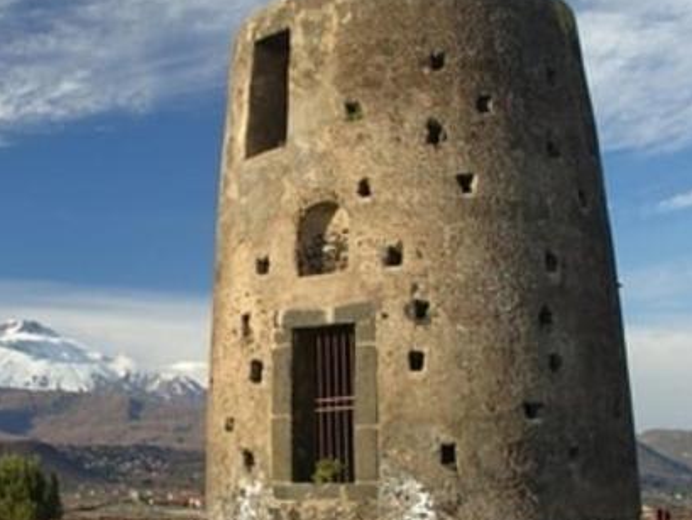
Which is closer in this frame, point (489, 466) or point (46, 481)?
point (489, 466)

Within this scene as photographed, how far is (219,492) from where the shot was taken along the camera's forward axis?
20.0 metres

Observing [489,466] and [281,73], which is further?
[281,73]

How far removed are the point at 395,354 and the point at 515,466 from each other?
2276 mm

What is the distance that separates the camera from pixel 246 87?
2113 centimetres

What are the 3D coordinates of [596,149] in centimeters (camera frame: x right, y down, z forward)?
(401, -176, 2069)

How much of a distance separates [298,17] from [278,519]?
305 inches

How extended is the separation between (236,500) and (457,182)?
5.86m

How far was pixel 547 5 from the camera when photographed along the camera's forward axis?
20.3 m

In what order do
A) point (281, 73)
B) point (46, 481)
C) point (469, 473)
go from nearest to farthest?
point (469, 473) < point (281, 73) < point (46, 481)

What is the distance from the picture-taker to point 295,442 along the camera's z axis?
18.9 meters

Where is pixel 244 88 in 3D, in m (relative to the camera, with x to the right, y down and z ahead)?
(-1.66, -2.80, 21.16)

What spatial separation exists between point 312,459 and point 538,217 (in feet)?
16.1

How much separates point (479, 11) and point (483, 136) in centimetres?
204

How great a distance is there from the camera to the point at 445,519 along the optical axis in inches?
692

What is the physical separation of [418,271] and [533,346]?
193 cm

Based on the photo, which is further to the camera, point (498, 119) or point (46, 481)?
point (46, 481)

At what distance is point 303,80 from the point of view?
65.2 ft

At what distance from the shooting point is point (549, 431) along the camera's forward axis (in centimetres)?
1802

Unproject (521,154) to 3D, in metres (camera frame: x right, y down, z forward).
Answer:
(2.59, -1.54, 18.99)

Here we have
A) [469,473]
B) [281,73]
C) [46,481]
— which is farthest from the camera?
[46,481]

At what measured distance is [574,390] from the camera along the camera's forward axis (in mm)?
18400

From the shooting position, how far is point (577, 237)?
19.3 meters
